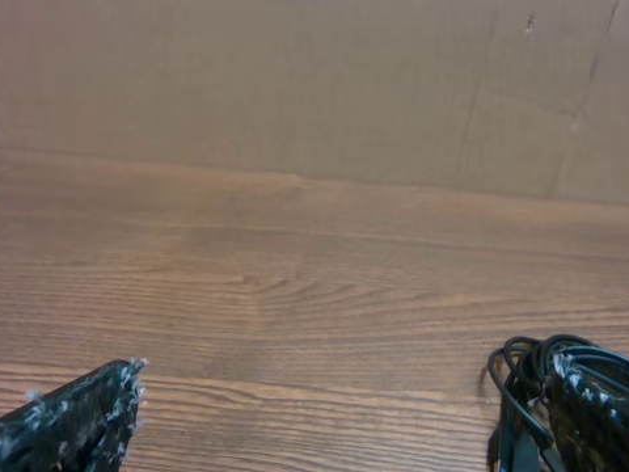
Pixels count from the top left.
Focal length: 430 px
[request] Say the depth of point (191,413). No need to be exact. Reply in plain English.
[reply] It's about 28 cm away.
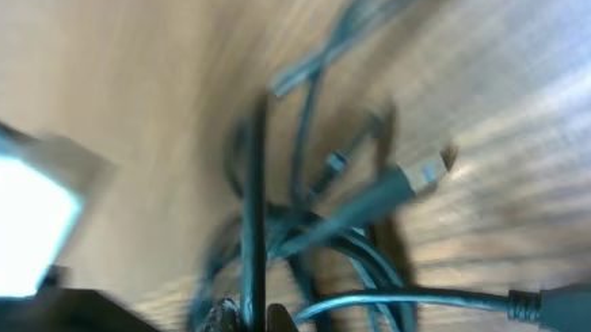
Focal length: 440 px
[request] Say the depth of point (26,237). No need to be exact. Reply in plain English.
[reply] It's about 13 cm away.
